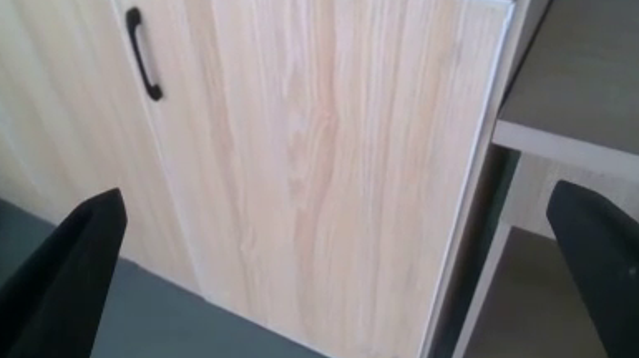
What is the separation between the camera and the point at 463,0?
0.47 m

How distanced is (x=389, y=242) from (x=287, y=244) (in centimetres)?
18.8

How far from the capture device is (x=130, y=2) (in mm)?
660

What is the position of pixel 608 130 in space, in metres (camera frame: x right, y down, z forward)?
(0.259, -0.043, 0.513)

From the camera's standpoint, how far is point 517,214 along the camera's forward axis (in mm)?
614

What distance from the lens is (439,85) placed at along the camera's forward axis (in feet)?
1.75

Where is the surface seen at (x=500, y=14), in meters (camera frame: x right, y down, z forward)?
(0.145, -0.132, 0.464)

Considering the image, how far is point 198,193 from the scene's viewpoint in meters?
0.88

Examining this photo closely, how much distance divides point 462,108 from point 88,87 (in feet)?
1.90

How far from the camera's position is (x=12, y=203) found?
143.7 cm

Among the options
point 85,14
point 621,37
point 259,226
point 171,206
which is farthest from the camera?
point 171,206

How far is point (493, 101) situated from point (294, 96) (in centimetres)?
21.9

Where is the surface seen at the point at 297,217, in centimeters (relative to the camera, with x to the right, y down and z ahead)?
(-3.3, 5.8, 78.7)

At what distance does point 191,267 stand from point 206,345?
18.9 centimetres

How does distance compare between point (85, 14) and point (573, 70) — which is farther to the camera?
point (85, 14)

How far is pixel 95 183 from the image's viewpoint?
106.3 centimetres

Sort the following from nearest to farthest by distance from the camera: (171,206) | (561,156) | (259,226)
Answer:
1. (561,156)
2. (259,226)
3. (171,206)

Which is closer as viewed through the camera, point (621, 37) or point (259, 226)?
point (621, 37)

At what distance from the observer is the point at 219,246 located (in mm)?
969

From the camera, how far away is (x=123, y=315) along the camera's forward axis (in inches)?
47.59

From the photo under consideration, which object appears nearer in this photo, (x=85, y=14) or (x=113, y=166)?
(x=85, y=14)

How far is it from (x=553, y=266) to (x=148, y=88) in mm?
828

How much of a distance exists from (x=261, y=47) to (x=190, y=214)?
0.43m
